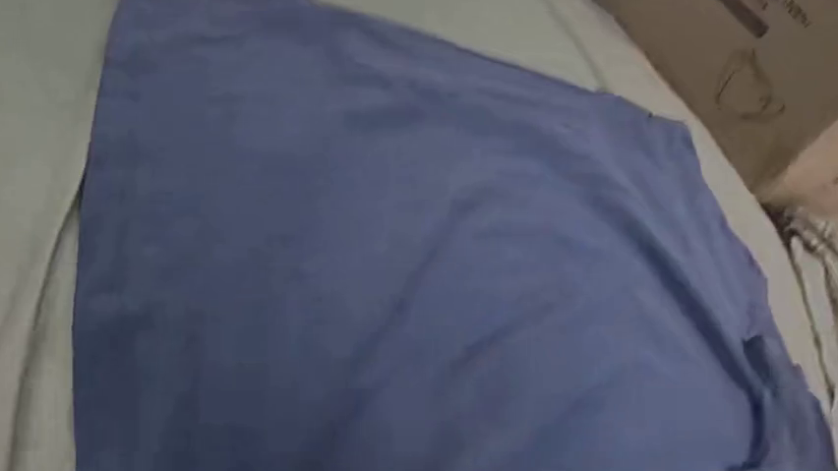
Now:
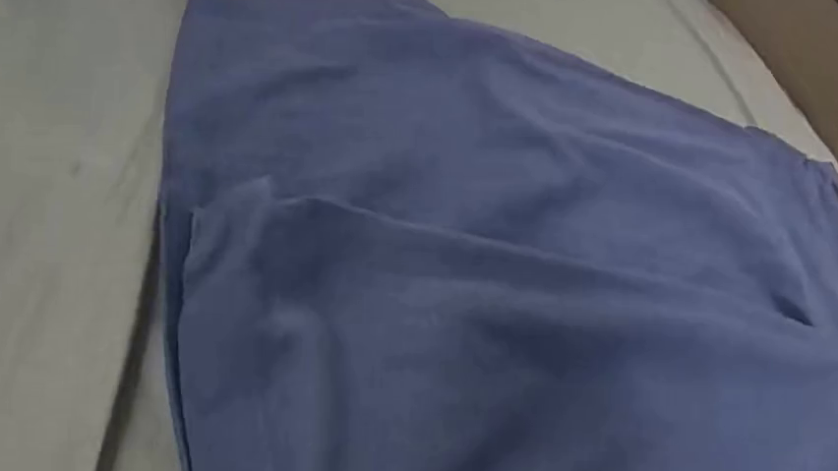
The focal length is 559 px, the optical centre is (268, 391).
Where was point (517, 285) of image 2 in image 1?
[365, 171]
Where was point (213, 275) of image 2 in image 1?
[156, 153]
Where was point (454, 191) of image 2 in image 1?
[321, 116]
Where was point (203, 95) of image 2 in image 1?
[148, 57]
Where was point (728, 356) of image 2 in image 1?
[552, 236]
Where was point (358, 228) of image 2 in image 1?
[251, 132]
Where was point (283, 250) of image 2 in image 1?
[201, 141]
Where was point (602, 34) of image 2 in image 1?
[468, 25]
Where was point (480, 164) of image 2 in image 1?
[342, 101]
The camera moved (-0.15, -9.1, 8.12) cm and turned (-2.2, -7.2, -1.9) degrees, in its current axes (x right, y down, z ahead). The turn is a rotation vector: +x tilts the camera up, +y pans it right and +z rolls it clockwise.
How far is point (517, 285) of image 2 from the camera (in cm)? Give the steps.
Same point in image 1: (365, 171)
Lens distortion: too large to triangulate
Depth by eye ≈ 20.0 cm
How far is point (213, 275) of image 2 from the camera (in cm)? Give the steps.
Same point in image 1: (156, 153)
Lens distortion: too large to triangulate
Depth by eye ≈ 17.4 cm
